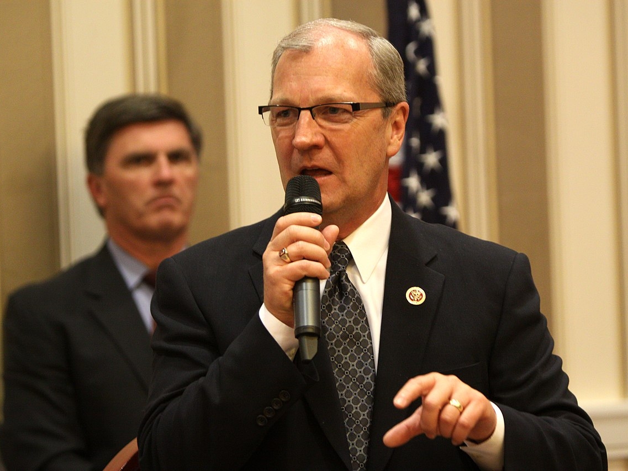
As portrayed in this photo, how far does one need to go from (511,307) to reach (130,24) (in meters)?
3.68

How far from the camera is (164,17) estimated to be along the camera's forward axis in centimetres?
722

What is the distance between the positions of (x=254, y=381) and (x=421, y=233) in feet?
3.19

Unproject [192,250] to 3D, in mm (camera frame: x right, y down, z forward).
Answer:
(-278, 35, 3988)

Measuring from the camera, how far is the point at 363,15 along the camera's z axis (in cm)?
750

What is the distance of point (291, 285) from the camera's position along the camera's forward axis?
3.15 metres

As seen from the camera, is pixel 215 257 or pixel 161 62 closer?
pixel 215 257

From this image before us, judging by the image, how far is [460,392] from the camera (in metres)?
3.06

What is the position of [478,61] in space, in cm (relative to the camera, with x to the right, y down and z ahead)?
(73, -78, 779)

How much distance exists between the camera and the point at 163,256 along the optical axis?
6945 mm

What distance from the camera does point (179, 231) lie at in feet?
22.6

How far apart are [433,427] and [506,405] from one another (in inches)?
27.7

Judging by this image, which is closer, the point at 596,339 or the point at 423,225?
the point at 423,225

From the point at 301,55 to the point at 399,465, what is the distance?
2.97 feet

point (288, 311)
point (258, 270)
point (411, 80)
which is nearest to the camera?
point (288, 311)

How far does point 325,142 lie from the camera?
12.2ft

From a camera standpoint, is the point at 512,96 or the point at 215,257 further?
the point at 512,96

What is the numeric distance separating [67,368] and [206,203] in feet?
3.95

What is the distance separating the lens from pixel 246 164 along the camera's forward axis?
24.3 ft

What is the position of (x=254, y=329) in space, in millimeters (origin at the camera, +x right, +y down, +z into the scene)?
(-114, 180, 3324)

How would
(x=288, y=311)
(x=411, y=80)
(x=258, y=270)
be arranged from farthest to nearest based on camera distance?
(x=411, y=80)
(x=258, y=270)
(x=288, y=311)

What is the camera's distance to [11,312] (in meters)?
6.68

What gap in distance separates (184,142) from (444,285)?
3.14 metres
